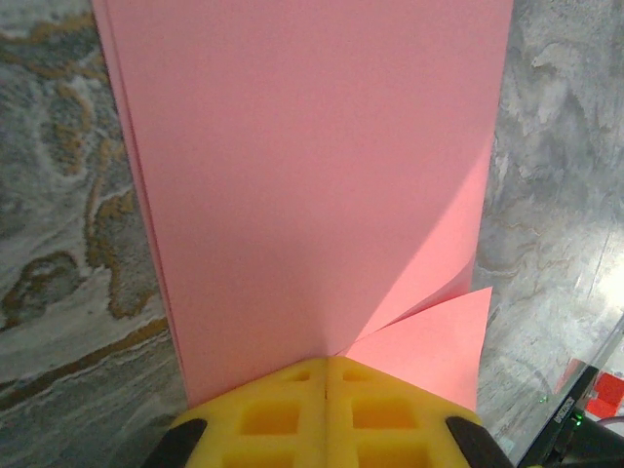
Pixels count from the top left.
Figure out the distance from the fingertips to the pink paper at (430,350). No need to be exact. Answer: approx 5 cm
